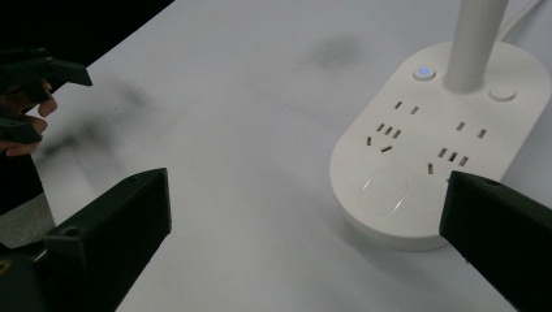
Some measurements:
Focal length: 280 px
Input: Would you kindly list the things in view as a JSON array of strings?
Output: ["white power strip base with sockets", "upright white post", "blue-lit button", "unlit button", "white cable", "pale tabletop", "dark gripper jaws", "hand", "dark object by the hand"]
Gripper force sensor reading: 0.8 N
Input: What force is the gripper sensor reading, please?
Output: 0.8 N
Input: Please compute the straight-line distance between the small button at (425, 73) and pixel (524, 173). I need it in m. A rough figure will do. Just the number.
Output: 0.09
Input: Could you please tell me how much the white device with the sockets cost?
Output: I can't tell from the photo.
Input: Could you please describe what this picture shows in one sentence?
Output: A white power strip base with several sockets, a lit button and an upright post sits on a pale surface, with dark gripper jaws at the lower edges and a hand partly visible at the left.
